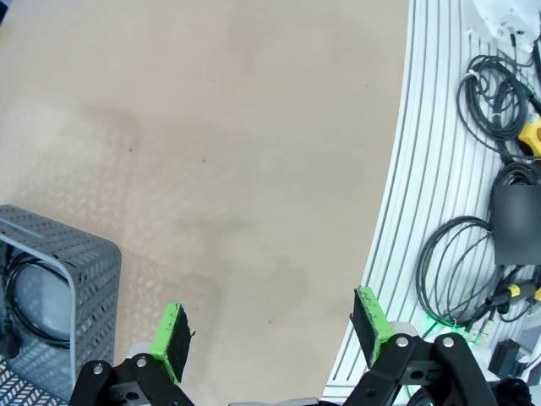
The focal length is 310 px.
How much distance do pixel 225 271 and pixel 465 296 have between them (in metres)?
0.507

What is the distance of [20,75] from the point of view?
28.5 cm

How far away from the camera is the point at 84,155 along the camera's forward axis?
0.305 metres

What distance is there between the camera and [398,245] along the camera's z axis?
0.502 meters

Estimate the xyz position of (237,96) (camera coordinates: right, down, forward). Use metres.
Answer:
(-0.034, -0.118, 0.315)

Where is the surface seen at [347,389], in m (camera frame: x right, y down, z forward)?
(0.161, 0.373, 0.529)

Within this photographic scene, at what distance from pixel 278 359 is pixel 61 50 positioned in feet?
1.581

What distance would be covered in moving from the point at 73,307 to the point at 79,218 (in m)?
0.147

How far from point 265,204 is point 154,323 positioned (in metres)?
0.195

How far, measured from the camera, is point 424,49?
47.1cm

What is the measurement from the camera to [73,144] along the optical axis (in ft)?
0.993

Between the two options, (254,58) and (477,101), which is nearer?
(254,58)

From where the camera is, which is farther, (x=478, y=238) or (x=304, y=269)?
(x=478, y=238)

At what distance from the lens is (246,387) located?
0.346m

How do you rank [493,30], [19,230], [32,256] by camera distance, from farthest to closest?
[493,30] > [32,256] > [19,230]

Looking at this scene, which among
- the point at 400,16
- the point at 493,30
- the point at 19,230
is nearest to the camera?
the point at 19,230

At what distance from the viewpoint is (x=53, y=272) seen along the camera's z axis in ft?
0.987

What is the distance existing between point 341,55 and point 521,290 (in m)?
0.590

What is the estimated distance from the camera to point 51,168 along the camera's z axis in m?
0.302

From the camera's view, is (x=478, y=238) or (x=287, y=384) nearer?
(x=287, y=384)

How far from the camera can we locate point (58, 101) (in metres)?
0.296

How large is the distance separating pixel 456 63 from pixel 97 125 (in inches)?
24.66

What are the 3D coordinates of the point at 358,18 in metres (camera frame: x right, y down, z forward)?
(0.112, -0.233, 0.318)
